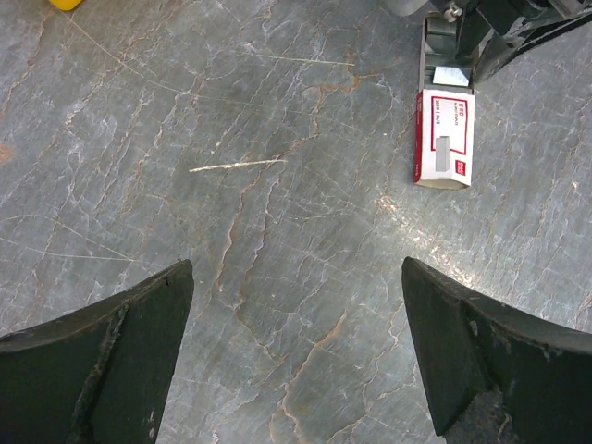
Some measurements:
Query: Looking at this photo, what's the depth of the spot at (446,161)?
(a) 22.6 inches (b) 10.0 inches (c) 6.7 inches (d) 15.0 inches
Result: (b)
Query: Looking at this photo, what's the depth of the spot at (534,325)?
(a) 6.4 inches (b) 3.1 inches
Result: (b)
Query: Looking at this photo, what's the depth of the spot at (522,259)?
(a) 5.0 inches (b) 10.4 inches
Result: (b)
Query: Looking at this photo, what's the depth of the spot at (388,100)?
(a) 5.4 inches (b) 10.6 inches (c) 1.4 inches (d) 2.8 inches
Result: (b)
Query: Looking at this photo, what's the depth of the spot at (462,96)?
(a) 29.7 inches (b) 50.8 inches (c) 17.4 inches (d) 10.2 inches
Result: (d)
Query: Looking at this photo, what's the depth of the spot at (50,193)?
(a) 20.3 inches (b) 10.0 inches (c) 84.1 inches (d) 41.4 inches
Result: (b)
